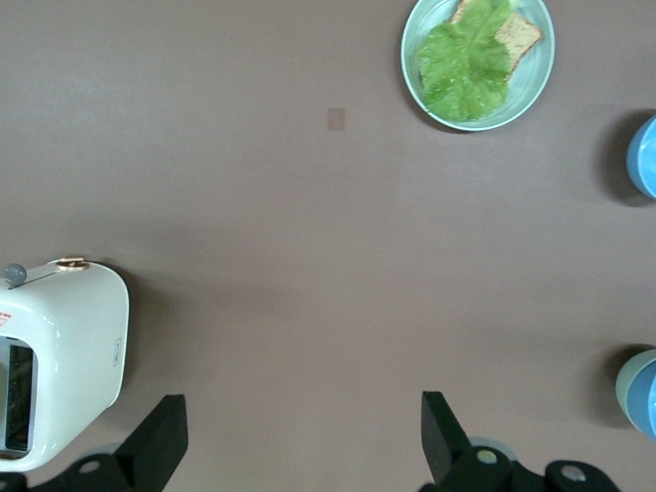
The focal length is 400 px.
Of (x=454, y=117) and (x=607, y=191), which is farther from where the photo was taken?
(x=607, y=191)

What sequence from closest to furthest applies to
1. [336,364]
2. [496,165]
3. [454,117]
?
[454,117] → [496,165] → [336,364]

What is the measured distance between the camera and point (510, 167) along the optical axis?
1.832 feet

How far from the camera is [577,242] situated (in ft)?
1.888

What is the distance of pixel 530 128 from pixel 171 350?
2.025 ft

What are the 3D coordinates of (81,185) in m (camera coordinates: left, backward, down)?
(0.359, -0.566, -0.094)

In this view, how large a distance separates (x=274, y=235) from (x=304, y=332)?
154mm

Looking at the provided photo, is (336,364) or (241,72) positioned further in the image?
(336,364)

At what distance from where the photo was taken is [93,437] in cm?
63.6

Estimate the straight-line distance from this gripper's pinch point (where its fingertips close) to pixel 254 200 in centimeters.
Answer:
43.6

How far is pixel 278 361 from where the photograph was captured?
2.002 feet

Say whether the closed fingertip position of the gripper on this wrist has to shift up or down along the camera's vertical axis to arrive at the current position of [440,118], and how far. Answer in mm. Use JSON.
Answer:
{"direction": "up", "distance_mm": 237}

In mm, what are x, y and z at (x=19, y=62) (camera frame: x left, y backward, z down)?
(424, -539, -257)

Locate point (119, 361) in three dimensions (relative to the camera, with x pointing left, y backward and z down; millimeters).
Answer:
(305, -567, 159)

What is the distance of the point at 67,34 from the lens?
1.746 ft

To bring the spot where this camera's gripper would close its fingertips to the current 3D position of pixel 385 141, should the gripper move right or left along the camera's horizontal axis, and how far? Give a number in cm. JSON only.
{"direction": "right", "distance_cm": 8.7}

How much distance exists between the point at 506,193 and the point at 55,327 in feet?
1.948

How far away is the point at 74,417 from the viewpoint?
1.607 feet

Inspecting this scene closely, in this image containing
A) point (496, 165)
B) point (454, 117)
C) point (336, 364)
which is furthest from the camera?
point (336, 364)

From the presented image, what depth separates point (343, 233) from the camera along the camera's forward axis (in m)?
0.575

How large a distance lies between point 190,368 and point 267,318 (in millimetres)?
147

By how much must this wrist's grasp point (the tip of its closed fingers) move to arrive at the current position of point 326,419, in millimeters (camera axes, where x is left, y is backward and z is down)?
(-3, -462, 205)

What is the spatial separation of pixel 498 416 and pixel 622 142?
0.443 meters

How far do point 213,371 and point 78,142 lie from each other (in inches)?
15.21

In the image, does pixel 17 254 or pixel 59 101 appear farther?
pixel 17 254

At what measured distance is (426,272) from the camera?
58.4 centimetres

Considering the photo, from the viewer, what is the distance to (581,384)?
2.009 feet
